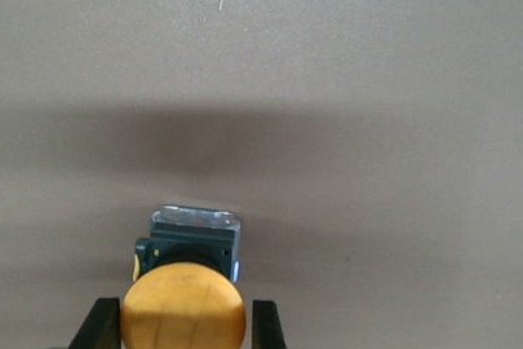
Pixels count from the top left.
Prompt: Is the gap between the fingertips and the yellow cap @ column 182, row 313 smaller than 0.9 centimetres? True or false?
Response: false

